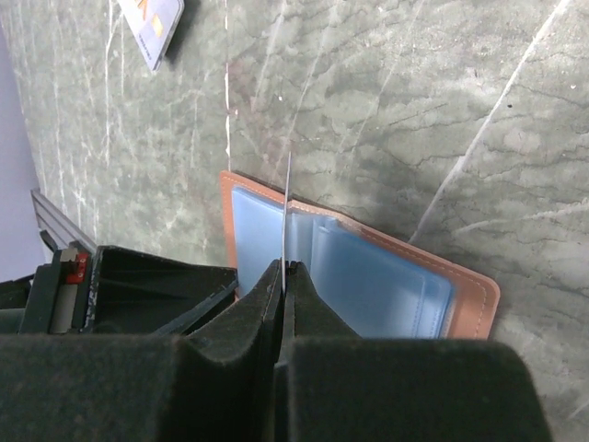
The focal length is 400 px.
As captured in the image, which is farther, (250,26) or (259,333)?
(250,26)

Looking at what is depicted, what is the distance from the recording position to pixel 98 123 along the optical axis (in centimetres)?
37.1

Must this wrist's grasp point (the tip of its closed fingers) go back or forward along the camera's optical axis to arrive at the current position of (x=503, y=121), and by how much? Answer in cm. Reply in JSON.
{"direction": "back", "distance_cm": 2.7}

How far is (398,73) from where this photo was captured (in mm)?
144

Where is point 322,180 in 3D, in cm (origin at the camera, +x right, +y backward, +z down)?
(1.3, -18.4, -1.9)

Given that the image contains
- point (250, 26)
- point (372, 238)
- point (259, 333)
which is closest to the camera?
point (259, 333)

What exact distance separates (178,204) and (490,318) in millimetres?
226

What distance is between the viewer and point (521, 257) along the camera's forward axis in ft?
0.423

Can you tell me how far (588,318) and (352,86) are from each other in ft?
0.376

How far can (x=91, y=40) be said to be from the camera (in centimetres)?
33.4

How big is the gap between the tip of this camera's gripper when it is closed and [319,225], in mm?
43

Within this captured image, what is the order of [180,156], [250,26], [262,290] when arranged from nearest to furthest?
[262,290] < [250,26] < [180,156]

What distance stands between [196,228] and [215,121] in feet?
0.279

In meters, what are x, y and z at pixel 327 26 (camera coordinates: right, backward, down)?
(0.013, -0.161, -0.079)

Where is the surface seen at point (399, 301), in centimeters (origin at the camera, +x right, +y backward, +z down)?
(4.3, -16.2, 3.3)

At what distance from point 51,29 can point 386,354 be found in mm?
490

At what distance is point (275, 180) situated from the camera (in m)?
0.209

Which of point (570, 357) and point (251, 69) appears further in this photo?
point (251, 69)

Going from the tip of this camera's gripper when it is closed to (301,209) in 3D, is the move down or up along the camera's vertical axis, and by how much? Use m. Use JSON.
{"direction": "up", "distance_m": 0.024}

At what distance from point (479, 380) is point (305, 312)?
64mm

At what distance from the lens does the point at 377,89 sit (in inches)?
5.97

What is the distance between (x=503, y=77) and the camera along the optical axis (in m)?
0.119

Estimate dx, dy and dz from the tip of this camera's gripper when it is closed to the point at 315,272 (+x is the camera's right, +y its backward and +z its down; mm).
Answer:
(12, -46, 7)

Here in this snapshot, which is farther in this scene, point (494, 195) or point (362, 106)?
point (362, 106)

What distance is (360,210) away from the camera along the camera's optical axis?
0.173 m

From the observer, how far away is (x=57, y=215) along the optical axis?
57.8 centimetres

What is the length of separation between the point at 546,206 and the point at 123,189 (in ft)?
1.118
